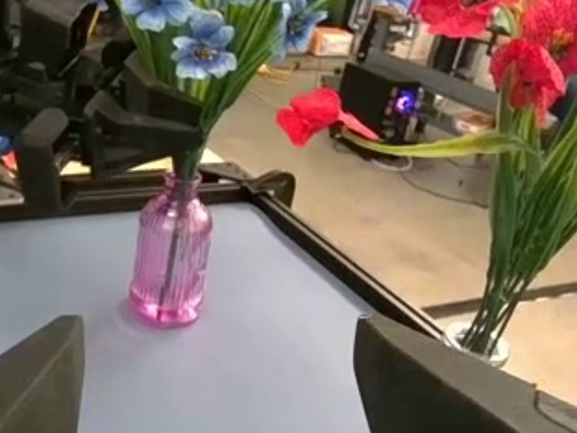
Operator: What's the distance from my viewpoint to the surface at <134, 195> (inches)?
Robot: 27.6 in.
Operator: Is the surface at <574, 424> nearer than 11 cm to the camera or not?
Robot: Yes.
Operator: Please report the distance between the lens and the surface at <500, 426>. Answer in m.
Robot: About 0.073 m.
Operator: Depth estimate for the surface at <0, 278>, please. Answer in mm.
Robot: The depth is 511 mm.
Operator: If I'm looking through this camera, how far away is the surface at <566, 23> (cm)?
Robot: 22.0 cm from the camera.
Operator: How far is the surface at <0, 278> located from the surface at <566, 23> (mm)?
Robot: That's roughly 471 mm.
